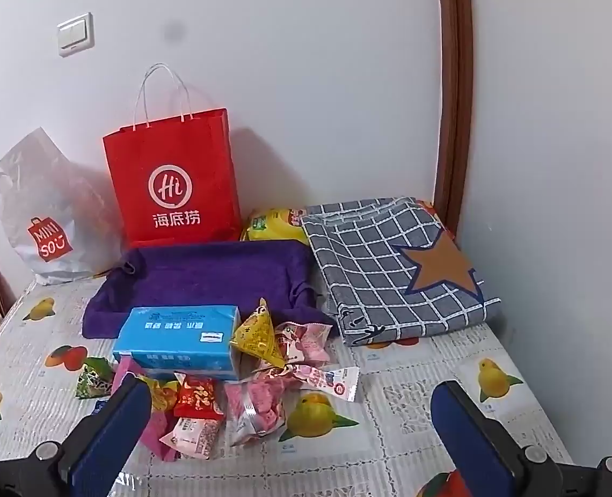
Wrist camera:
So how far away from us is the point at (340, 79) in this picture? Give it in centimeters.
roughly 62 cm
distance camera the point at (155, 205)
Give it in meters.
roughly 0.57 m
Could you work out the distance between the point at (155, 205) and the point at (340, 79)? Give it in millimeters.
roughly 444 mm
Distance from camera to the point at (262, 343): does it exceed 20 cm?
yes
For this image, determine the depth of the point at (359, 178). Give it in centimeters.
roughly 73 cm
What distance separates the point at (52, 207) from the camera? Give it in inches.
roughly 19 in
